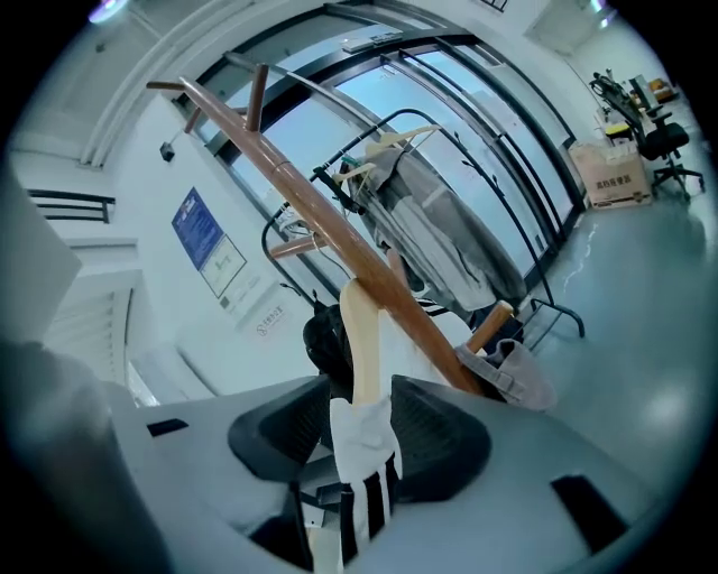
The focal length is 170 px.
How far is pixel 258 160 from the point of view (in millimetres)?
146

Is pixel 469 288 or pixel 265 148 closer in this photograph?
pixel 265 148

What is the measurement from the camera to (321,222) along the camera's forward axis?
0.16 m

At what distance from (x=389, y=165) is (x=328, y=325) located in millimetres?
655

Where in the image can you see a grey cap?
[516,375]

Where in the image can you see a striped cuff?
(365, 447)

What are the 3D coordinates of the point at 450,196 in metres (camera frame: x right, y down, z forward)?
(0.277, -0.284, 0.446)

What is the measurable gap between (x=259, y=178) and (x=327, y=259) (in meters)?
0.84

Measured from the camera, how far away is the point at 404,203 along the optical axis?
60.1 centimetres

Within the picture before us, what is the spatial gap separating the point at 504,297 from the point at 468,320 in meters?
0.73

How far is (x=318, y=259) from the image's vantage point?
1.03m

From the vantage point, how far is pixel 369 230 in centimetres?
83.8

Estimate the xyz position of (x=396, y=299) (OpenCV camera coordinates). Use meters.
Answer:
(0.036, 0.011, 0.165)

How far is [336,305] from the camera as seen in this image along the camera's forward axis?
69.2 centimetres

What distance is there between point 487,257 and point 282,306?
0.91 meters

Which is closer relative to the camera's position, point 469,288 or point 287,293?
point 469,288

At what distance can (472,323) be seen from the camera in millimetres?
1129

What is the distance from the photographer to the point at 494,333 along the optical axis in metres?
0.15

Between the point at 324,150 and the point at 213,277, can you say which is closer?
the point at 213,277
